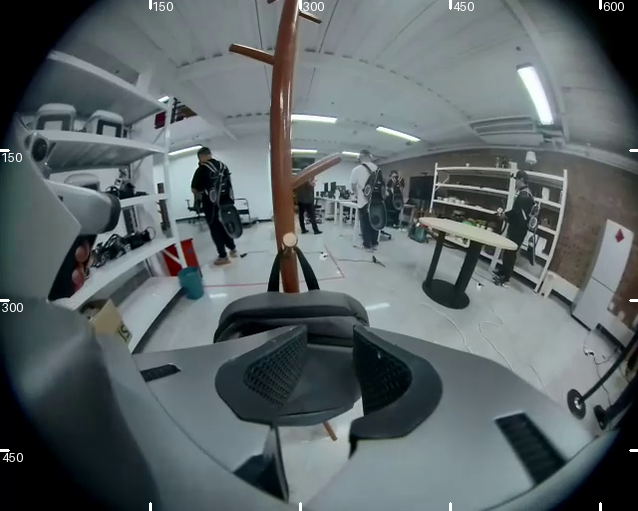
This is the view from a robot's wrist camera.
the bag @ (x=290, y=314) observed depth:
0.19 meters
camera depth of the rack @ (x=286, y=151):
0.18 meters
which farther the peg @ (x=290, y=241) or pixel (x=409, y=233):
pixel (x=409, y=233)
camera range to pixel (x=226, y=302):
1.19 meters
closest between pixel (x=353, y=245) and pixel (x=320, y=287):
pixel (x=320, y=287)
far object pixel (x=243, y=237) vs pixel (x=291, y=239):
pixel (x=243, y=237)
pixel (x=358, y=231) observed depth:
2.70 meters
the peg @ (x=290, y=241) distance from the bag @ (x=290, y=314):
0.10 meters
